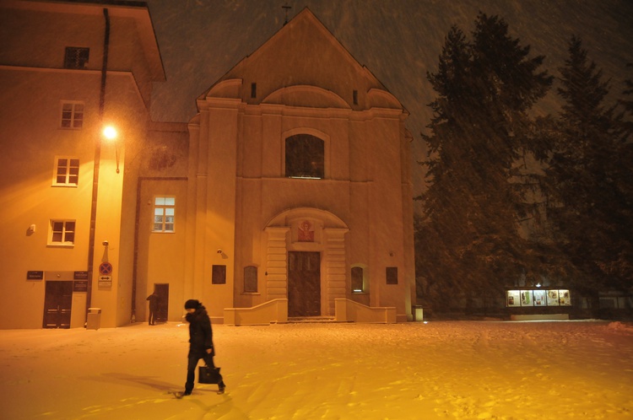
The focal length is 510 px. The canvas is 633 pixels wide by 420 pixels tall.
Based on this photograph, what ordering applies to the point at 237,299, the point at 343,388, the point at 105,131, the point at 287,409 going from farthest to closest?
1. the point at 237,299
2. the point at 105,131
3. the point at 343,388
4. the point at 287,409

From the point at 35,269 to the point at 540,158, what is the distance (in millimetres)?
30013

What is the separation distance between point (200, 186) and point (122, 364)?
585 inches

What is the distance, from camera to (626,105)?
2388cm

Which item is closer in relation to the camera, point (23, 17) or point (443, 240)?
point (23, 17)

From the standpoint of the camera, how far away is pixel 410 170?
95.6ft

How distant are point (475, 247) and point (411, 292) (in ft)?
23.2

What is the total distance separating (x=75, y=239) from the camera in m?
22.3

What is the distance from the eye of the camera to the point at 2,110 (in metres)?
22.8

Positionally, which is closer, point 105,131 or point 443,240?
point 105,131

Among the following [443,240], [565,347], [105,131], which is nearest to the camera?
[565,347]

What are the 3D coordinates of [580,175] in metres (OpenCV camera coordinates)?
(15.80, -2.10, 30.72)

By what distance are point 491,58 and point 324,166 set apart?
54.6 feet

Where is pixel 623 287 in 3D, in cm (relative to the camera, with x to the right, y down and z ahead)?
(1781, 448, 2977)

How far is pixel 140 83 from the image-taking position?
90.7 feet

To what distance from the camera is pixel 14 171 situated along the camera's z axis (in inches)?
882

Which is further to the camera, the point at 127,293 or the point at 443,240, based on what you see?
the point at 443,240

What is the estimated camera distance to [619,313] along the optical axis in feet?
116

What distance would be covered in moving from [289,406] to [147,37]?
2328 centimetres

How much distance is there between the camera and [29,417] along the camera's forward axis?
7.13m

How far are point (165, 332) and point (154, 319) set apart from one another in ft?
16.2

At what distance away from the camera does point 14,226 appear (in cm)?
2208

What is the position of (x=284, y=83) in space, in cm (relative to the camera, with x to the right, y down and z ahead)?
(-176, -688, 2778)
